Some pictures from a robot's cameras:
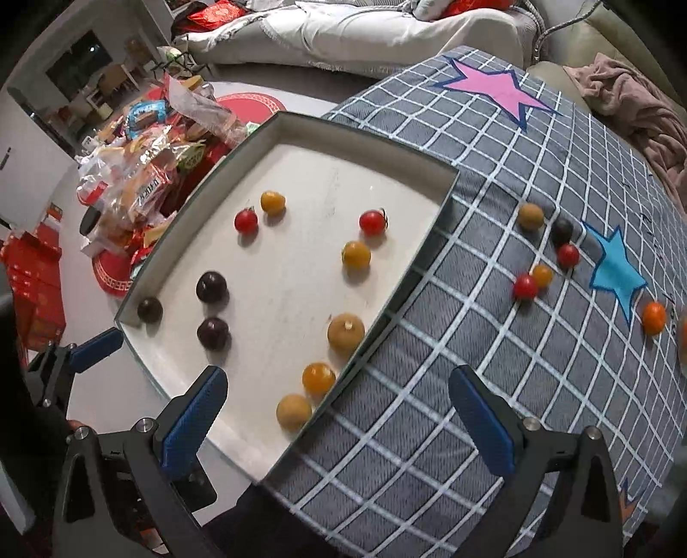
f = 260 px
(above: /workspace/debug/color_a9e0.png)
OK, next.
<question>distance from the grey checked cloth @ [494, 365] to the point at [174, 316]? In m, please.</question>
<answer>roughly 0.285 m</answer>
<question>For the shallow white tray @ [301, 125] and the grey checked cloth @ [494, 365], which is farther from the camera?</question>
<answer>the shallow white tray</answer>
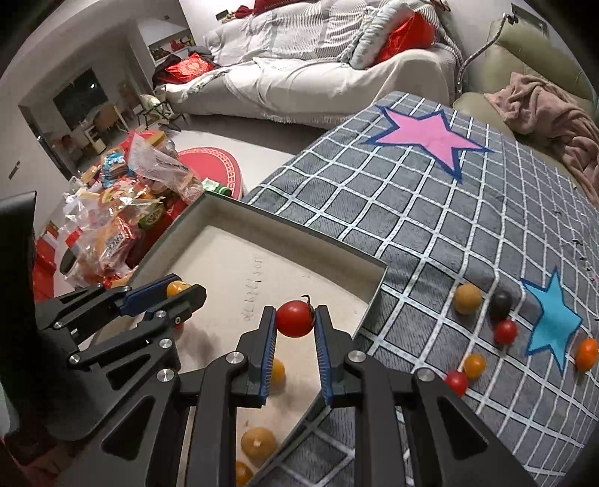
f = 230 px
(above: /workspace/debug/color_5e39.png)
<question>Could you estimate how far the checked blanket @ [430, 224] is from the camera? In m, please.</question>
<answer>roughly 0.209 m</answer>
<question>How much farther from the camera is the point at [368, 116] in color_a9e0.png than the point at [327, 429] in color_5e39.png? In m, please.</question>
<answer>0.129 m</answer>
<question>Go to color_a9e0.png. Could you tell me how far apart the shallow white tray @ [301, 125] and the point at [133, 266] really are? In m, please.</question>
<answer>roughly 0.461 m</answer>
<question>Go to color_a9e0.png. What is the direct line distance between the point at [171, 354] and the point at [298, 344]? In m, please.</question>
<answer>roughly 0.129 m</answer>
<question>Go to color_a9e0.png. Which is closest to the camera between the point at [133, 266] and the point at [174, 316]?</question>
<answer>the point at [174, 316]</answer>
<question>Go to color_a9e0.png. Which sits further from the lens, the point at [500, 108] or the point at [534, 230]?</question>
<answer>the point at [500, 108]</answer>
